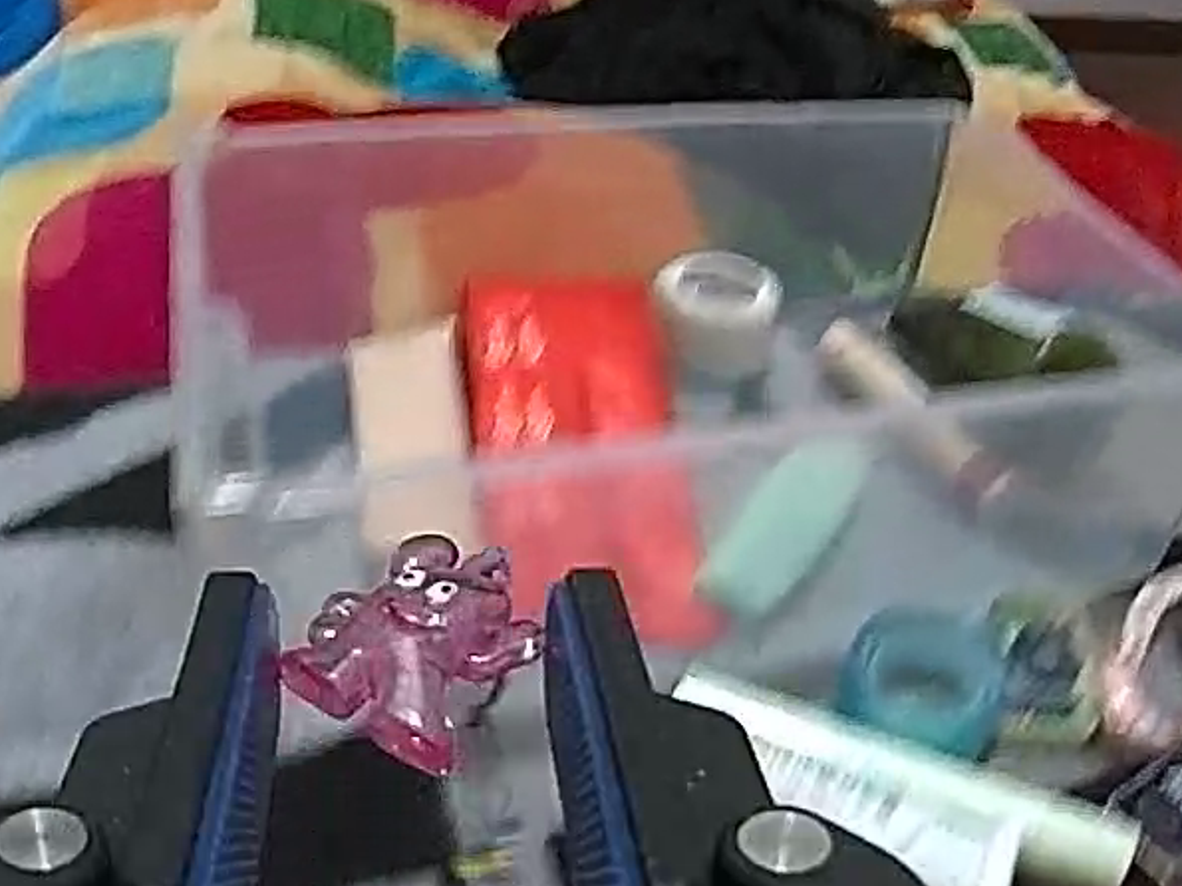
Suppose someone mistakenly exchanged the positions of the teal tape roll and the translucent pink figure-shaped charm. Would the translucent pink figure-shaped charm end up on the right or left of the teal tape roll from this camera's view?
Right
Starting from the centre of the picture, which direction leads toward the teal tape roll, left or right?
Right
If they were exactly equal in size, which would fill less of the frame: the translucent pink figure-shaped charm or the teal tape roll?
The teal tape roll
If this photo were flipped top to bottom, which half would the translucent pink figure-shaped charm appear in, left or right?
Left
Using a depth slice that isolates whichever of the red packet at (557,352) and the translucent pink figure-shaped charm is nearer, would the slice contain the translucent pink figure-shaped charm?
Yes
